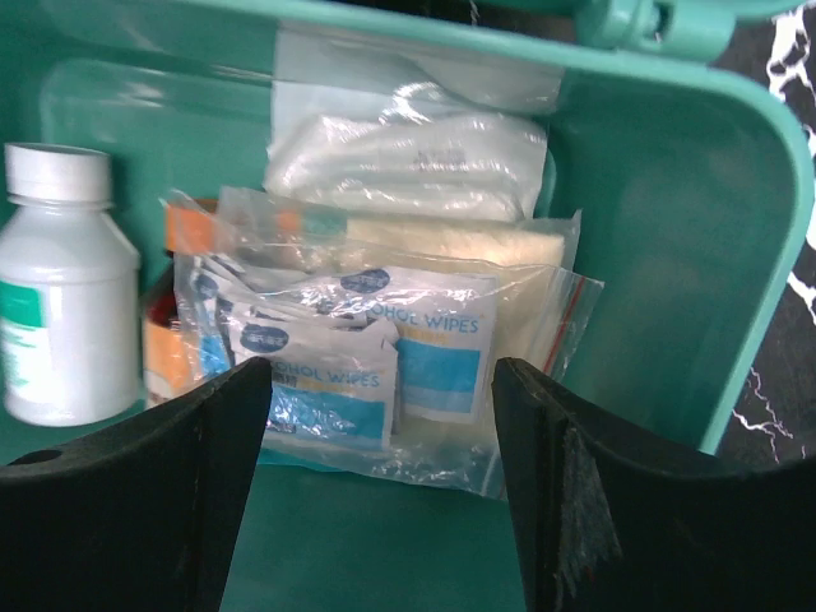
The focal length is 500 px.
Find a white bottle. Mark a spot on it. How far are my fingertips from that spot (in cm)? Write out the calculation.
Where the fingertips would meet: at (381, 367), depth ≈ 14.9 cm
White bottle: at (58, 306), depth ≈ 16.8 cm
Forward = object depth - fingertip depth = 16.8 - 14.9 = 1.9 cm
Right of the fingertips ≈ -11.1 cm
Down from the fingertips ≈ -1.8 cm
Straight-line distance = sqrt(forward^2 + right^2 + down^2) = sqrt(1.9^2 + (-11.1)^2 + (-1.8)^2) = 11.4 cm
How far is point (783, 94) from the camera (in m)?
0.193
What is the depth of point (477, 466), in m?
0.170
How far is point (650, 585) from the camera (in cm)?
6.5
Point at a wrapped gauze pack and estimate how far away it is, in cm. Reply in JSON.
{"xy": [408, 153], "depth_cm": 17.1}
